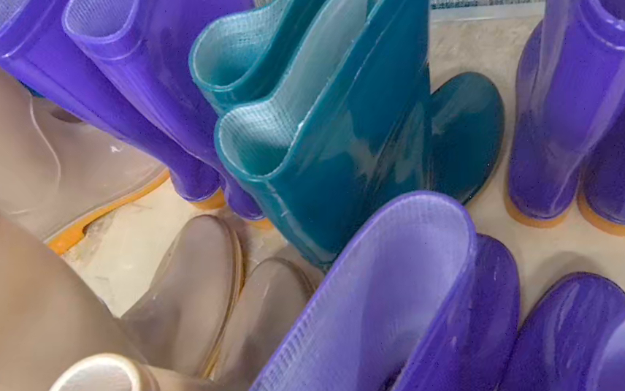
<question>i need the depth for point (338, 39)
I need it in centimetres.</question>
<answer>Roughly 22.4 centimetres from the viewpoint.</answer>
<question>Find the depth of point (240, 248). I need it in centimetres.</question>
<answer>The depth is 49.0 centimetres.</answer>
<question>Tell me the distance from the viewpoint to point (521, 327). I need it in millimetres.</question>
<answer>The depth is 389 millimetres.</answer>
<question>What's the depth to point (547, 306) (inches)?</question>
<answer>The depth is 14.6 inches.</answer>
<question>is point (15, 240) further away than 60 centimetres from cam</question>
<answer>No.</answer>
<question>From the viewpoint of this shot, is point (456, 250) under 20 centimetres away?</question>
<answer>Yes.</answer>
